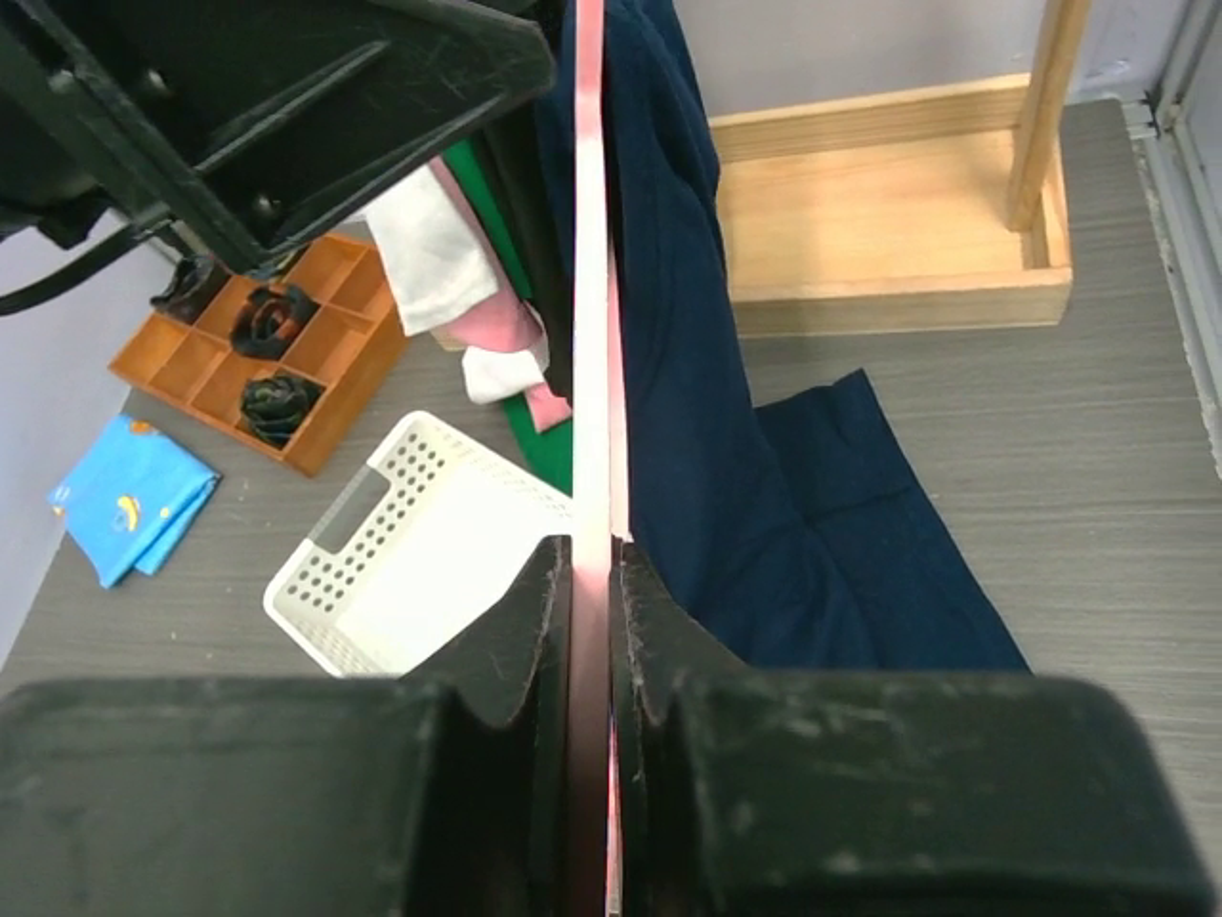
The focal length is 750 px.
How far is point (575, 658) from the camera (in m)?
0.112
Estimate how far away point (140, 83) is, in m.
0.148
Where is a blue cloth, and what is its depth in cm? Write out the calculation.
Position in the image: (128, 501)
Endpoints: (86, 553), (176, 445)
Apparent size = √((176 - 86)² + (553 - 445)²) = 141 px
Real size ≈ 14.9 cm
Distance = focal length × real size / apparent size = 750 × 14.9 / 141 = 79.3 cm
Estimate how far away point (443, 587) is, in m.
0.652
